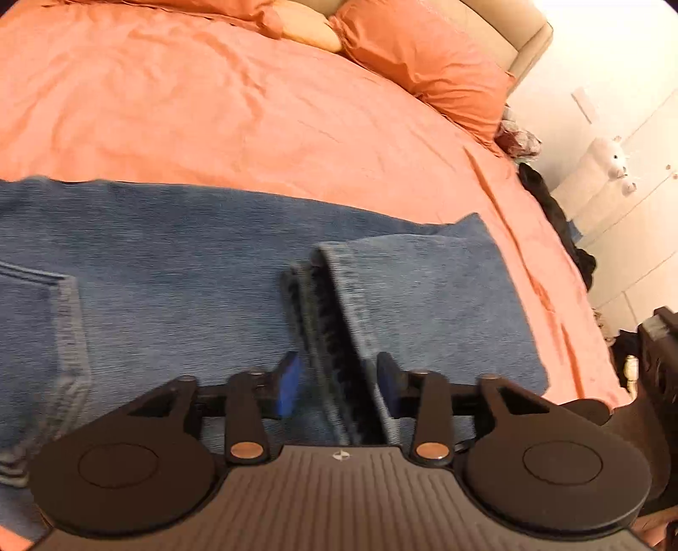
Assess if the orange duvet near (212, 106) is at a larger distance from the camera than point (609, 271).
No
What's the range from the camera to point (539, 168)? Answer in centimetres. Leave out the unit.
155.0
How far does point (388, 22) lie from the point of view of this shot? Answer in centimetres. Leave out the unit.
63.6
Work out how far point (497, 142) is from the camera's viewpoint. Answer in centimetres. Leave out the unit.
103.1
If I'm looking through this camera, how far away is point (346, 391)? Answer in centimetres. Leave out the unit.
15.2
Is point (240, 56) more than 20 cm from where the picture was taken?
Yes
